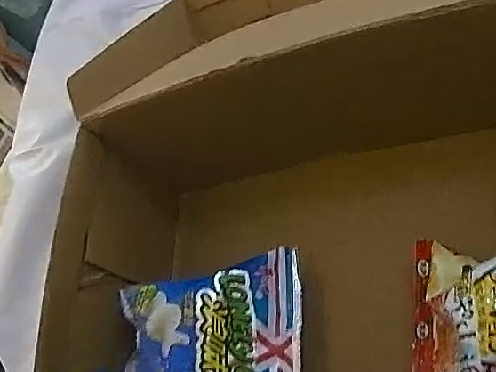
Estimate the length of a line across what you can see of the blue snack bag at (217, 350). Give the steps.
True span ≈ 9.3 cm
Edges: (131, 357), (301, 344)
Span in pixels = sqrt((301 - 131)^2 + (357 - 344)^2) = 170 px
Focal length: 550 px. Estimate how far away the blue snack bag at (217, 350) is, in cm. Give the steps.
Depth = focal length * true span / span in pixels = 550 * 9.3 / 170 = 30.1 cm
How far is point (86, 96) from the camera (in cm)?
32.0
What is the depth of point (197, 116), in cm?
29.8
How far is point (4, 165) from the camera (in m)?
2.02
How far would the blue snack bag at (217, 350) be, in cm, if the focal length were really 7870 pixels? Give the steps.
Depth = focal length * true span / span in pixels = 7870 * 9.3 / 170 = 430.5 cm
